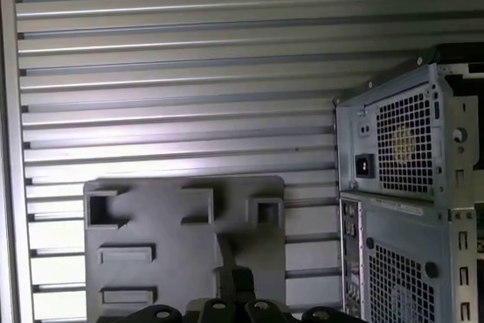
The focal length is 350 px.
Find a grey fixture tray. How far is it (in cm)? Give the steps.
Pixel: (155, 231)
Edges: (86, 254), (284, 250)
Size in the image = sqrt((284 - 86)**2 + (254 - 250)**2) = 198 px
Physical size ~ 21.5 cm
Depth = focal length * physical size / size in the image = 350 * 21.5 / 198 = 38.0 cm
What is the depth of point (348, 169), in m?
0.37
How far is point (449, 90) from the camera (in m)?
0.21
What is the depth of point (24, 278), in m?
0.38
